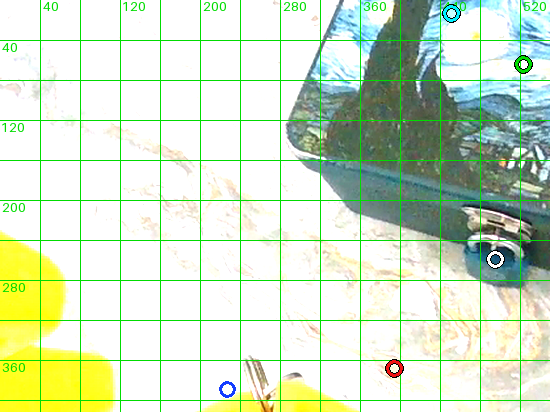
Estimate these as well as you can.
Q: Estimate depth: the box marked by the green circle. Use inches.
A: 7.1
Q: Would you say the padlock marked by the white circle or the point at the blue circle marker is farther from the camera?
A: point at the blue circle marker
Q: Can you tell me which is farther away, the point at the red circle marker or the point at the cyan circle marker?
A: point at the red circle marker
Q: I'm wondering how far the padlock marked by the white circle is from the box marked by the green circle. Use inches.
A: 2.9
